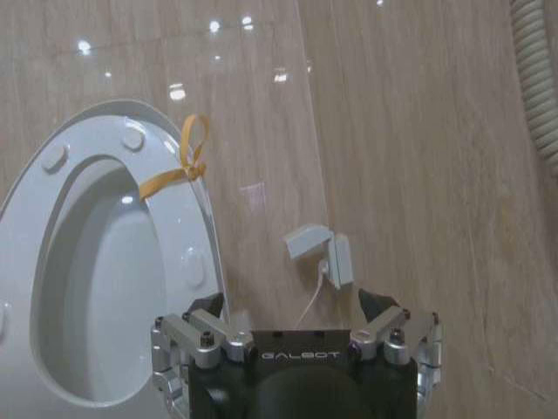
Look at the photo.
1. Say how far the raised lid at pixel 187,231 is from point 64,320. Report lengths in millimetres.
Approx. 257 mm
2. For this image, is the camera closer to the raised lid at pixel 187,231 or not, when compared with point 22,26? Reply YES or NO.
YES
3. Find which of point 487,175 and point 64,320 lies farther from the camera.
Point 64,320
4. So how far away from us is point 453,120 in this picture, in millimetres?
Approx. 323 mm
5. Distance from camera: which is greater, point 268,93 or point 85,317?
Point 268,93
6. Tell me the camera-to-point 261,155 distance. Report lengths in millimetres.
Approx. 809 mm
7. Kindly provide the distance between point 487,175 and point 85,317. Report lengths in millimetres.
Approx. 630 mm
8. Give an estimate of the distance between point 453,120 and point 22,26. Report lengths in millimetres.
Approx. 1052 mm
